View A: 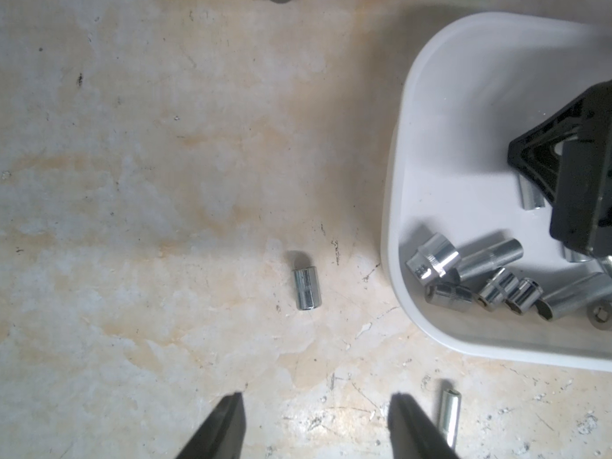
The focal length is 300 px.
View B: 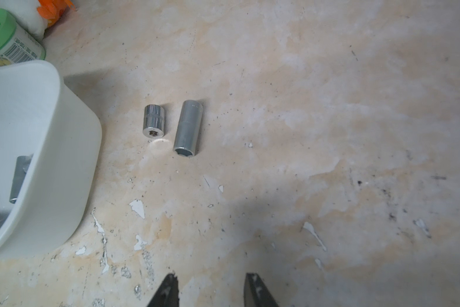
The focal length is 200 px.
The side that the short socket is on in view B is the left.
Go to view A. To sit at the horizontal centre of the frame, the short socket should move left.
